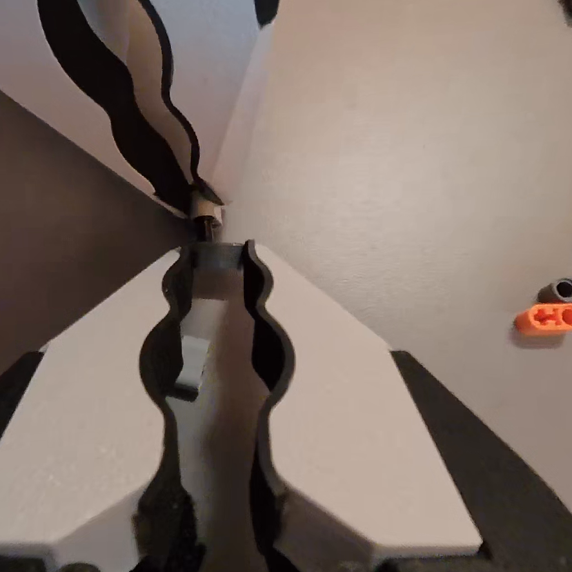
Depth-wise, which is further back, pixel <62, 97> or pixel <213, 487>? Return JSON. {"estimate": "pixel <213, 487>"}
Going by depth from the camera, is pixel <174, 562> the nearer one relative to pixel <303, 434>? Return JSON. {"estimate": false}
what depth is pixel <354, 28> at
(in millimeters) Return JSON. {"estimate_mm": 192}
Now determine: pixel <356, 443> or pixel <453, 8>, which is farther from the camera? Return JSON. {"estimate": "pixel <453, 8>"}
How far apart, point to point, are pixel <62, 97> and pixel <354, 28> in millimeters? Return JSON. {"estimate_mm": 119}
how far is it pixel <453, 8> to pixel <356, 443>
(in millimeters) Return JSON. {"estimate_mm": 177}
